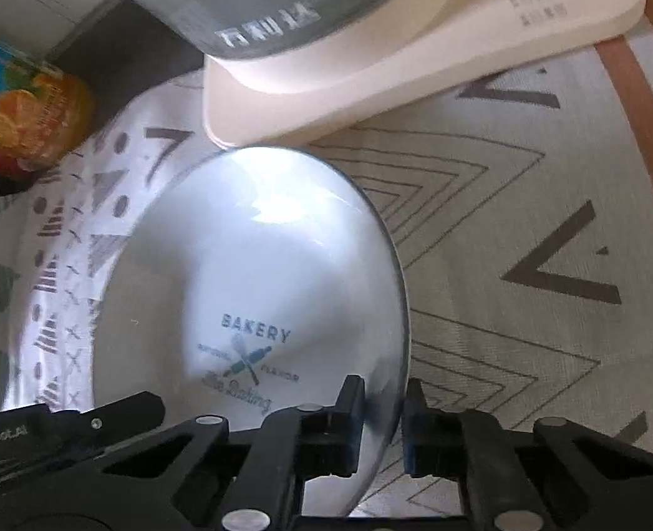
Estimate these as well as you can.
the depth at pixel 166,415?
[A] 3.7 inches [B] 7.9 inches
B
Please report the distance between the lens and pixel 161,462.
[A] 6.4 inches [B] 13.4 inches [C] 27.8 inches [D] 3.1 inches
D
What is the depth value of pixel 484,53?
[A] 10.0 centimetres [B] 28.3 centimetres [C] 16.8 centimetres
C
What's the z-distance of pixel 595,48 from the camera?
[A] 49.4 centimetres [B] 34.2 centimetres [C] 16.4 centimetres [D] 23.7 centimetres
C
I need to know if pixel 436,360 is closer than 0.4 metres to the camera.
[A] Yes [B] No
A
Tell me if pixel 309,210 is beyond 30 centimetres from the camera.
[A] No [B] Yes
A
